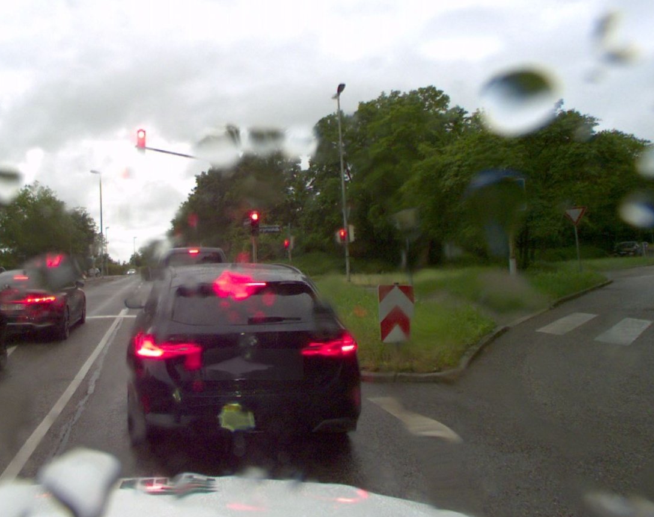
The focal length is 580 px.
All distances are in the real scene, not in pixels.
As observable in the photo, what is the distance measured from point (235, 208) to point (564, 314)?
2018 inches

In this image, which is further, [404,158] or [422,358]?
[404,158]

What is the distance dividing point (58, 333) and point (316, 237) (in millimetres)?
40776

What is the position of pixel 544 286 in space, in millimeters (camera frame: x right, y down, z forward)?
(5481, 741, 18185)

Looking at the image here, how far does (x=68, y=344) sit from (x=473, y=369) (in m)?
6.74

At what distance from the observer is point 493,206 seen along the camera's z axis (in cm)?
1769

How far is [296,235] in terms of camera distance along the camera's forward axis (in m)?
51.8

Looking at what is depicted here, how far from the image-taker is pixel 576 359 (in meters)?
9.11

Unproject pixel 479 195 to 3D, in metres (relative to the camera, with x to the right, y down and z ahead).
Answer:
(4.29, -1.91, 19.97)

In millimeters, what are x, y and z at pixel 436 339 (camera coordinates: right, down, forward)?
(1345, 1099, 8741)

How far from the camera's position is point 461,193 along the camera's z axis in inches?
888

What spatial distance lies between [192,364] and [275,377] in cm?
60

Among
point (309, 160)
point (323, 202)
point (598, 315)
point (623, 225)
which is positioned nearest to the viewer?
point (598, 315)

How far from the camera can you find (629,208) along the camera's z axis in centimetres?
7347

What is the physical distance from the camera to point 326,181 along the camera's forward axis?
52.2 m

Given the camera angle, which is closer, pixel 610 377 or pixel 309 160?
pixel 610 377

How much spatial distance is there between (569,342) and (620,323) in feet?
9.30

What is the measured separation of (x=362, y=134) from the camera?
167 ft

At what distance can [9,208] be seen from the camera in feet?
201

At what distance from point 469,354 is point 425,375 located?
1.30m

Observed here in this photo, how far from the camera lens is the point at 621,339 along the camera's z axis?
10.9m

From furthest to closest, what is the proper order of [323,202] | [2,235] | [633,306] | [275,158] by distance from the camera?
[2,235] → [275,158] → [323,202] → [633,306]

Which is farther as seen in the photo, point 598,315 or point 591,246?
point 591,246
